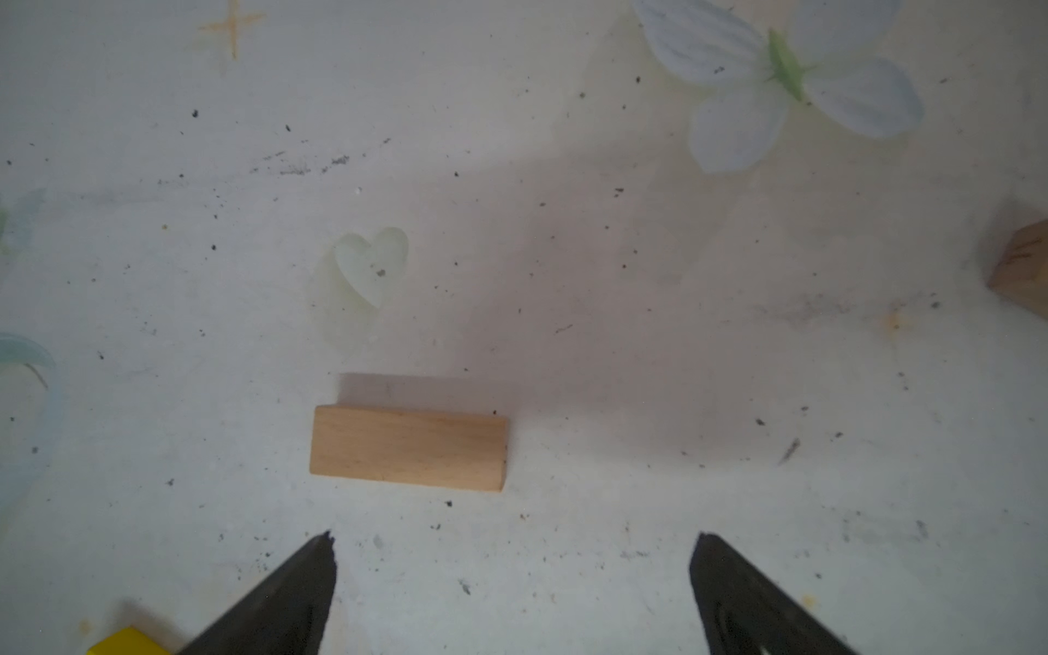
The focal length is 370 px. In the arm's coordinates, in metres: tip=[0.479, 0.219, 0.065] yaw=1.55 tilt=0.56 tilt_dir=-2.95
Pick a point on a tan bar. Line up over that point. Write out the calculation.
Tan bar: pixel (408, 448)
Spot straight below the gripper: (527, 493)
Gap right in the image ≈ -0.043 m
Gap up in the image ≈ 0.018 m
Image right, in the arm's axes = (cos(yaw), sin(yaw)) = (cos(1.55), sin(1.55)) = (0.021, 1.000)
Image up, in the arm's axes = (-sin(yaw), cos(yaw)) = (-1.000, 0.021)
Move = gap right × image right + gap up × image up = -0.043 × (0.021, 1.000) + 0.018 × (-1.000, 0.021) = (-0.019, -0.043) m
New position = tip + move = (0.479, 0.219) + (-0.019, -0.043) = (0.460, 0.176) m
Length of the move = √((-0.019)² + (-0.043)²) = 0.047 m
Already lined up (within 0.02 m)? 0.047 ≥ 0.02, so no
